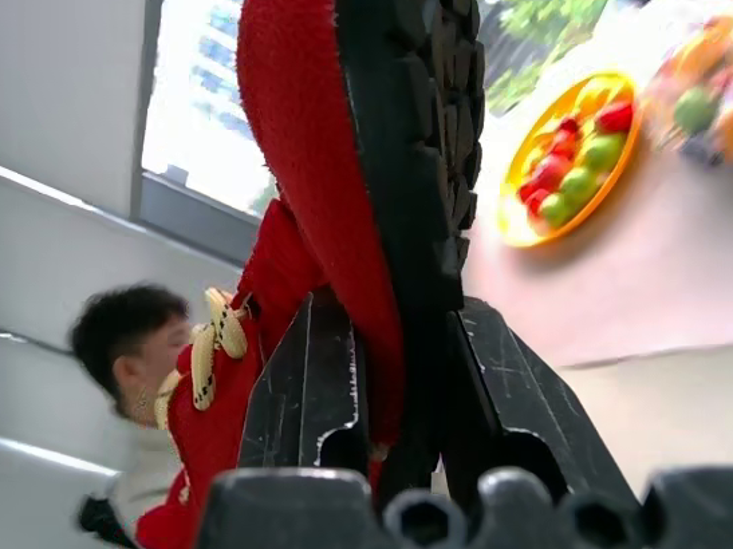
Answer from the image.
depth of the spot at pixel (676, 228)
Tell me briefly. 386 millimetres from the camera.
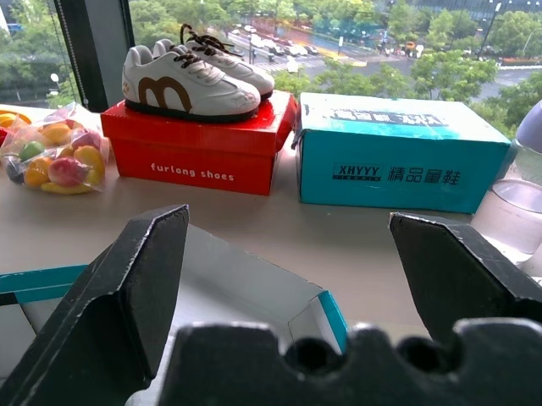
depth of the spot at pixel (42, 181)
Tell me briefly. 412 millimetres from the camera.
